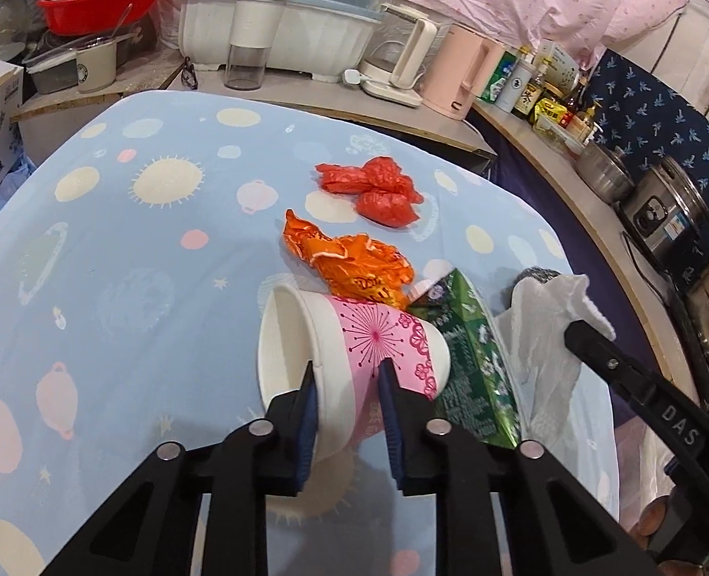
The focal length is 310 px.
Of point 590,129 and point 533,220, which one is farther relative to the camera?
point 590,129

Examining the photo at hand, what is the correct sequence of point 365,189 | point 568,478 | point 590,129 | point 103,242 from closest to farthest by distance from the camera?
point 568,478 < point 103,242 < point 365,189 < point 590,129

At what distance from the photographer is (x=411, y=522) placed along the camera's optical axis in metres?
0.137

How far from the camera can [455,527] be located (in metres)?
0.044

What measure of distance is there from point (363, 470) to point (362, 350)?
80mm

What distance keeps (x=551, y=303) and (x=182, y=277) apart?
0.232 metres

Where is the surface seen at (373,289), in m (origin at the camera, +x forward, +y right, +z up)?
(0.182, 0.011, -0.001)

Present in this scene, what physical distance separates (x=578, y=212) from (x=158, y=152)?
65.4 centimetres

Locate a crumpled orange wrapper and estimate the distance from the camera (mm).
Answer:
(348, 258), 170 mm

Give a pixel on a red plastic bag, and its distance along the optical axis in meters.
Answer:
(373, 196), 0.249 meters

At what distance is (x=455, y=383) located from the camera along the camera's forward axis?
0.515 ft

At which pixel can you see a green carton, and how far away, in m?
[469, 358], 0.157 m

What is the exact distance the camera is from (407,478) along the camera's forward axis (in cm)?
6.4

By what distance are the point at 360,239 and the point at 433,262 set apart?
0.107 metres

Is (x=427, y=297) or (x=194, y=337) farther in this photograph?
(x=427, y=297)

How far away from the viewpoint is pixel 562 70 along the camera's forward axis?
73.9 cm

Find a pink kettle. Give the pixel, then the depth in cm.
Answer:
[458,71], 56.5 cm

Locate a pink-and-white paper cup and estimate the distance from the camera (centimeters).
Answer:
(373,343), 12.4 centimeters

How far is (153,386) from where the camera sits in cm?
13.4

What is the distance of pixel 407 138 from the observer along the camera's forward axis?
555mm

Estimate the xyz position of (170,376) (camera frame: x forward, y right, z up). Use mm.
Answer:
(141, -98, -48)

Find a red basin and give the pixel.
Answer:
[100, 0]

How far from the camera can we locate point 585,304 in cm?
14.7
